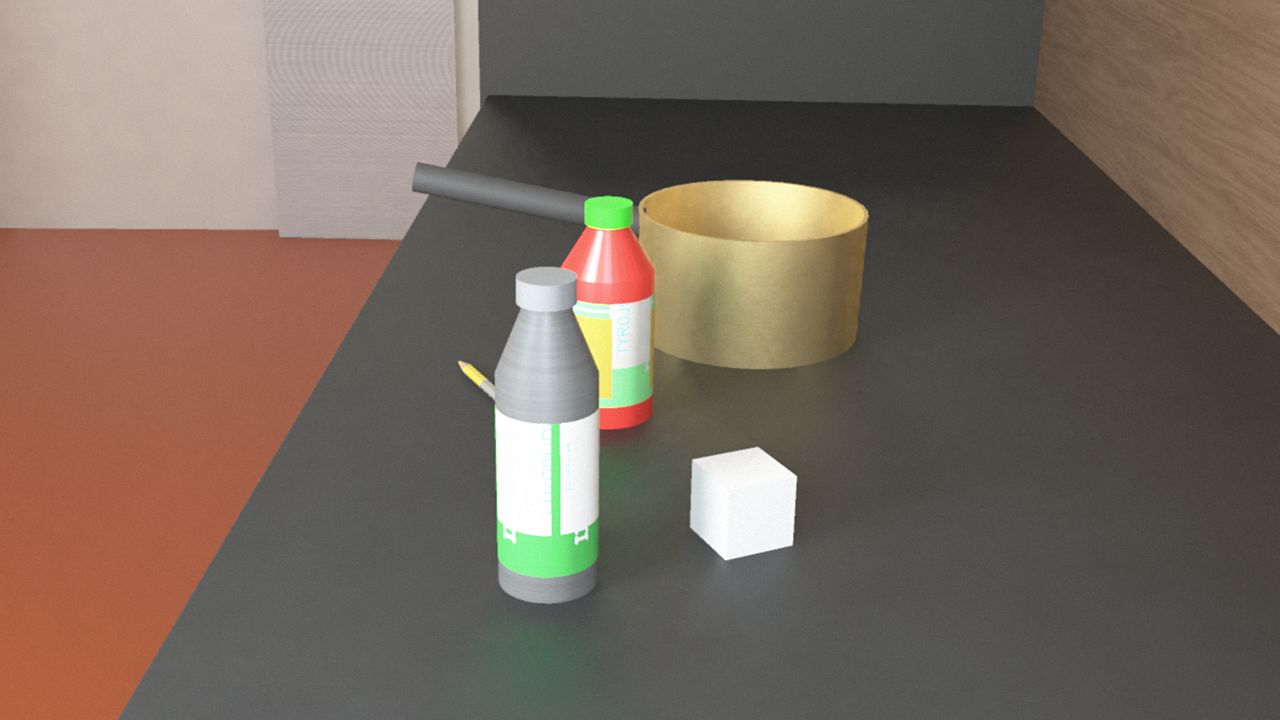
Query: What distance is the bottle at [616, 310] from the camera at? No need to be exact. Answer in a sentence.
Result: The bottle at [616, 310] lies at roughly 95 cm from the camera.
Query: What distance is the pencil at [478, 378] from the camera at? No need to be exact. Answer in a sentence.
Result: The distance from the camera to the pencil at [478, 378] is 104 cm.
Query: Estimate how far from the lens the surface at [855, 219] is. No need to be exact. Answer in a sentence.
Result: The image puts the surface at [855, 219] at a depth of 114 cm.
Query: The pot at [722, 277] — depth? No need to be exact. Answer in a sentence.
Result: The pot at [722, 277] lies at roughly 106 cm from the camera.
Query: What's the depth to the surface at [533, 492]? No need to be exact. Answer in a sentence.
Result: The surface at [533, 492] sits 75 cm from the camera.
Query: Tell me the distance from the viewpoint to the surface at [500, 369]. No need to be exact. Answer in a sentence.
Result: The surface at [500, 369] appears at a camera distance of 74 cm.
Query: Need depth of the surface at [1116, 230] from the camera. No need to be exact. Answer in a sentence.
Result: Measured from the camera, the surface at [1116, 230] is 143 cm away.
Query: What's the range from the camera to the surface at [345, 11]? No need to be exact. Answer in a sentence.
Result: The distance between the camera and the surface at [345, 11] comes out to 342 cm.
